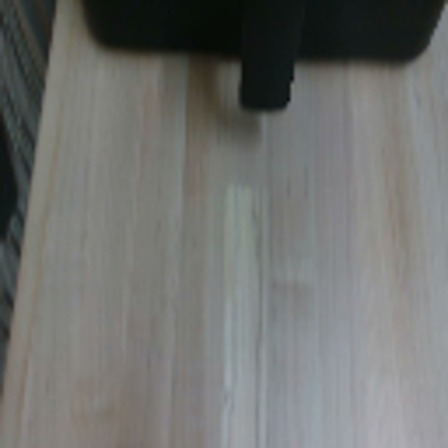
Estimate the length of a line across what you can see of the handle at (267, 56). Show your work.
Real size ≈ 3.3 cm
Opposite edges: (243, 56), (295, 56)
Size in pixels = 295 − 243 = 52 px
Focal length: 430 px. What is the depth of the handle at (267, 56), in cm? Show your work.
Depth = focal length × real size ÷ size in pixels = 430 × 3.3 ÷ 52 = 27.3 cm
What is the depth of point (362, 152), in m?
0.346
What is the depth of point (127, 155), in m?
0.344
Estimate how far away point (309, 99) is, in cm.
35.8
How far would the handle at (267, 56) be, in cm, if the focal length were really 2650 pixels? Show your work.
Depth = focal length × real size ÷ size in pixels = 2650 × 3.3 ÷ 52 = 168.2 cm
